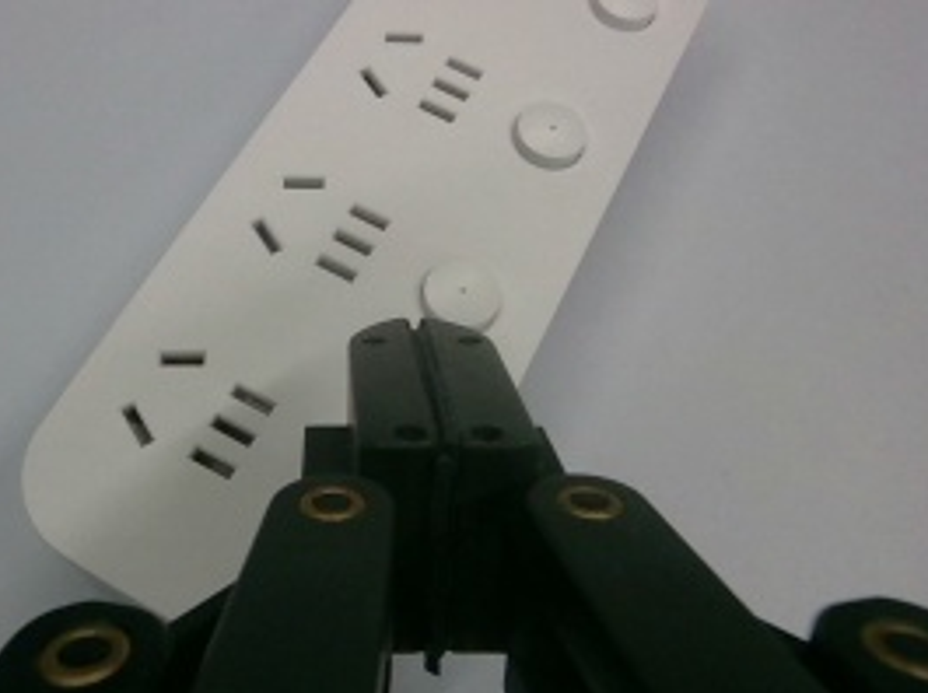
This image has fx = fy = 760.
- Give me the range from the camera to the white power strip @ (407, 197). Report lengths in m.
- 0.145 m
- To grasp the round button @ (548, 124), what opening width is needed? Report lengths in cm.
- 1.4 cm
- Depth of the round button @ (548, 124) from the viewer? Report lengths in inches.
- 5.9 in
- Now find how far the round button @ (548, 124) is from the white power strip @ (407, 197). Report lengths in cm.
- 3.3 cm
